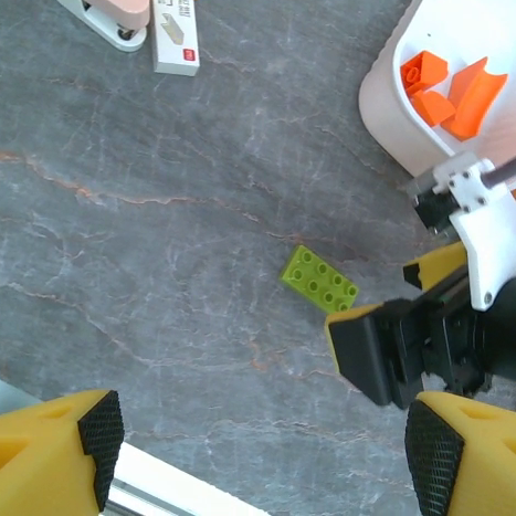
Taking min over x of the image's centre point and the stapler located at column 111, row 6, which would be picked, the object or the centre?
the object
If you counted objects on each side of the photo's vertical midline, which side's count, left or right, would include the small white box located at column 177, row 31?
left
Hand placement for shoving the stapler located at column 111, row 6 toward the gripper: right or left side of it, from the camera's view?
left
